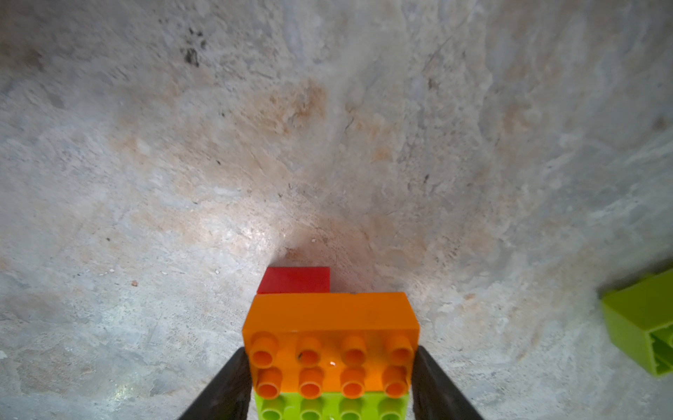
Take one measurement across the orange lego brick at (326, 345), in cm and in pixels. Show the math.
Physical size ≈ 6.2 cm
Endpoints: (245, 346), (417, 345)
Size in pixels = sqrt((417 - 245)^2 + (346 - 345)^2) = 172 px
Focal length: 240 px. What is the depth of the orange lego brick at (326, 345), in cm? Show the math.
Depth = focal length * physical size / size in pixels = 240 * 6.2 / 172 = 8.7 cm
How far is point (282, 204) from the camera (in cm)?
10.3
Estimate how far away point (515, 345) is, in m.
0.134
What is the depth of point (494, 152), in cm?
9.4
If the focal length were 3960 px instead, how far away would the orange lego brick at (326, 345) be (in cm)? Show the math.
Depth = focal length * physical size / size in pixels = 3960 * 6.2 / 172 = 142.7 cm
